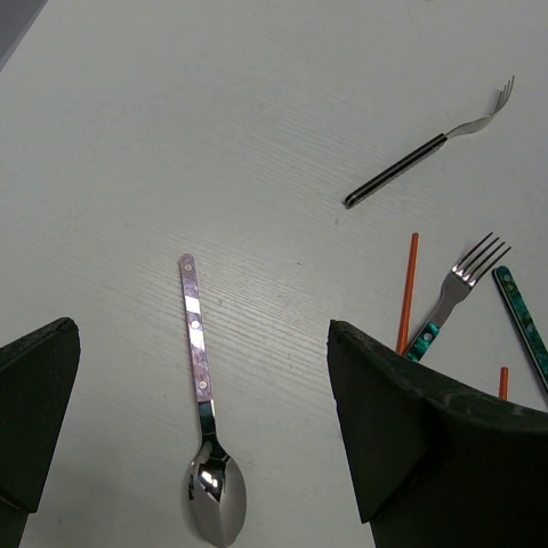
left or right from the fingertips to the teal-handled fork near column 460, row 280 - right
lateral correction for the handle near column 381, row 179 - right
sensor-to-teal-handled fork near column 460, row 280 distance - 38.4cm
jaw tip to the spoon distance - 19.6cm
the handle near column 381, row 179 distance along gripper axis - 23.4cm
